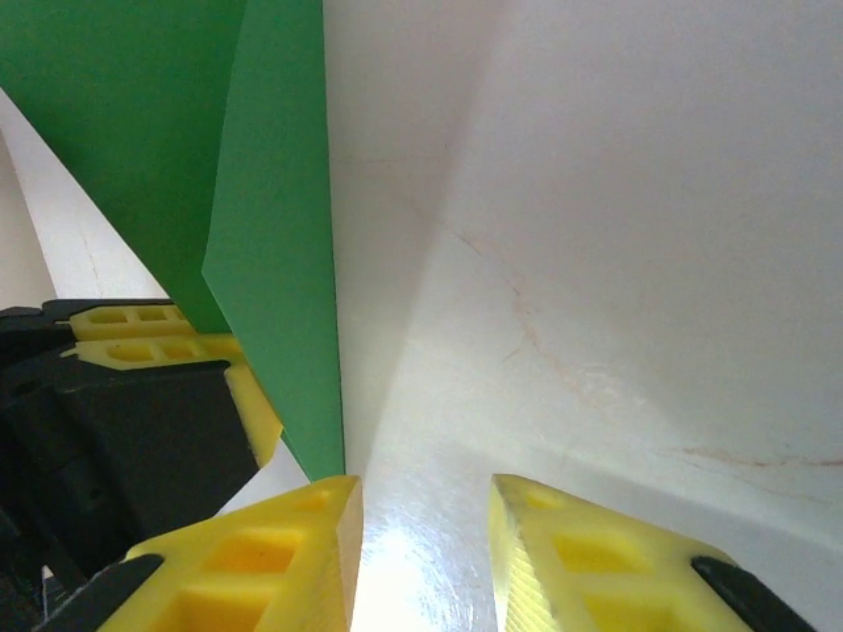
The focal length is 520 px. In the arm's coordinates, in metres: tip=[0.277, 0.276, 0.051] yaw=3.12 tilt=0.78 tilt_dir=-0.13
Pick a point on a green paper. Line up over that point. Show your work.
Green paper: at (268, 269)
Spot straight below the gripper: (544, 415)
Gap right in the picture ≈ -0.075 m
Gap up in the picture ≈ 0.024 m
Picture right, in the arm's axes = (cos(yaw), sin(yaw)) = (cos(3.12), sin(3.12)) = (-1.000, 0.022)
Picture up, in the arm's axes = (-sin(yaw), cos(yaw)) = (-0.022, -1.000)
Move = gap right × picture right + gap up × picture up = -0.075 × (-1.000, 0.022) + 0.024 × (-0.022, -1.000) = (0.074, -0.026) m
Target = tip + move = (0.277, 0.276) + (0.074, -0.026) = (0.351, 0.250) m
Length of the move = √(0.074² + (-0.026)²) = 0.078 m
Lined up before the move (within 0.02 m)? 0.078 ≥ 0.02, so no
